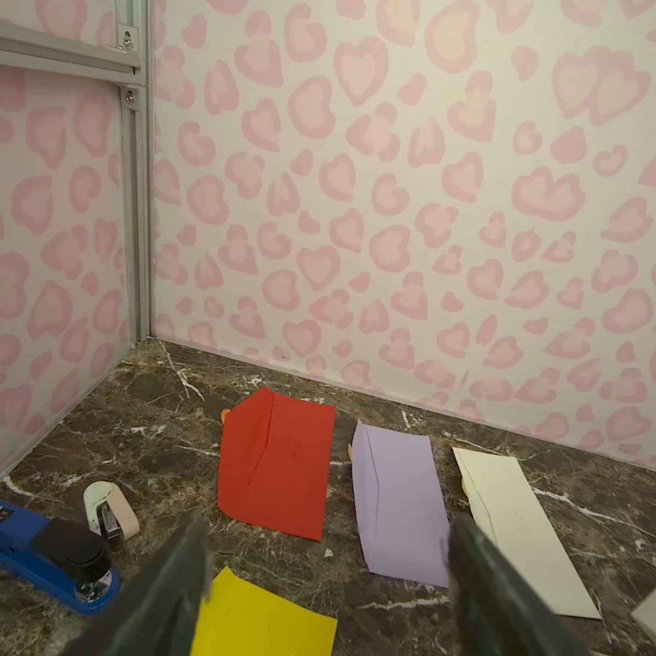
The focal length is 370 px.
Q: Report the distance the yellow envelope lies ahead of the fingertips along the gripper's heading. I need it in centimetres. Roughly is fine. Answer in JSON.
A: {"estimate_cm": 13}
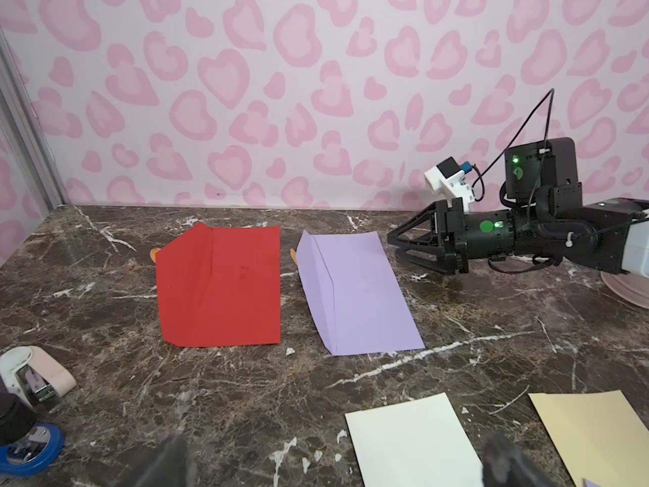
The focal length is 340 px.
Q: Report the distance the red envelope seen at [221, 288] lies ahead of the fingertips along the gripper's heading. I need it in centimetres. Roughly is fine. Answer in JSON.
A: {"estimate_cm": 31}
